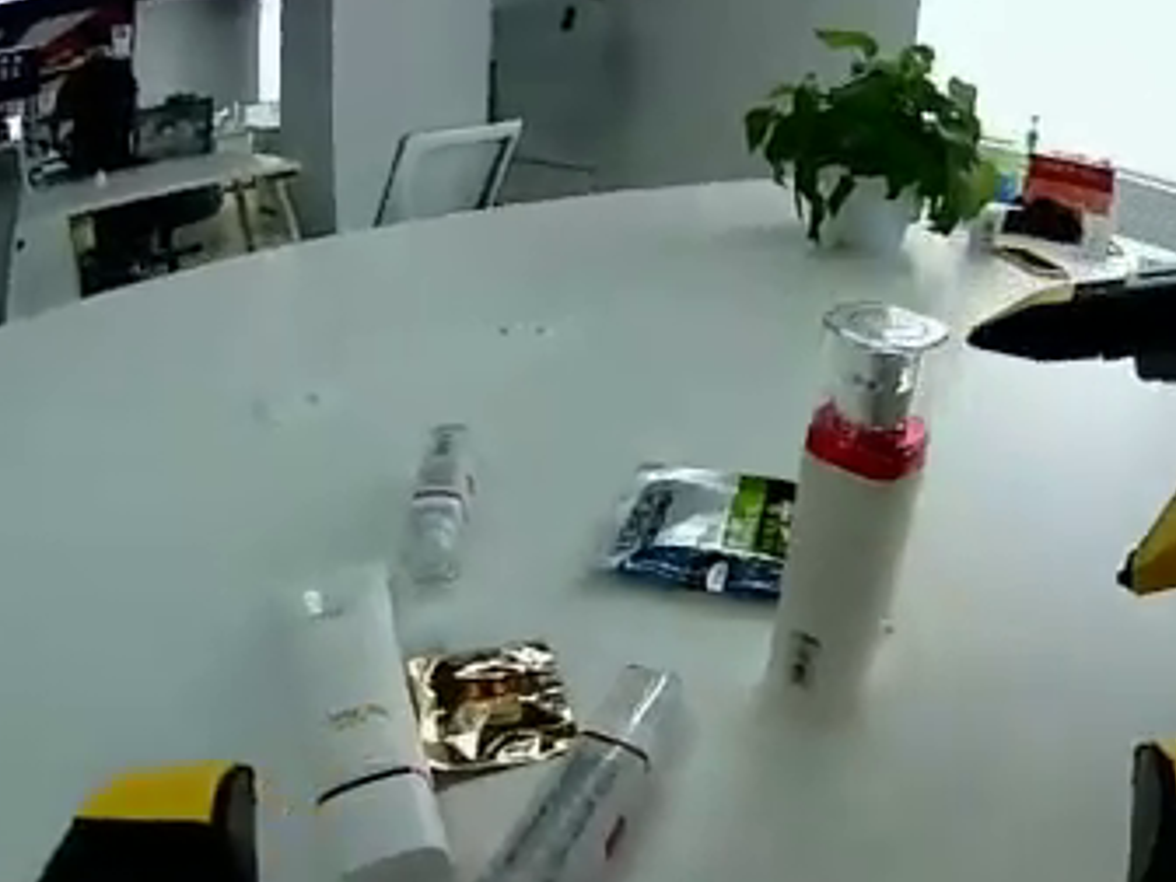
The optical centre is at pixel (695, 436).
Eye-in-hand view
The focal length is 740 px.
Q: Provide the 3D position vector of the potted plant in the camera's frame, axes x forward, y right, z up, in millimetres.
A: (954, 263, 411)
Q: Find the white tube in the camera frame (x forward, y right, z up) and report its coordinates in millimetres.
A: (228, -116, -113)
